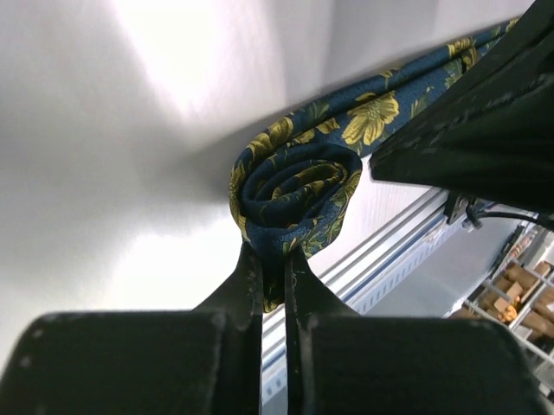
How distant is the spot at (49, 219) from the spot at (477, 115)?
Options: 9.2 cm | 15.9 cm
15.9 cm
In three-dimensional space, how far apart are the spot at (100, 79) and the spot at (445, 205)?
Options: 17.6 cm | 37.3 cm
37.3 cm
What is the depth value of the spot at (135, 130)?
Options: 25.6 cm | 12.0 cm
12.0 cm
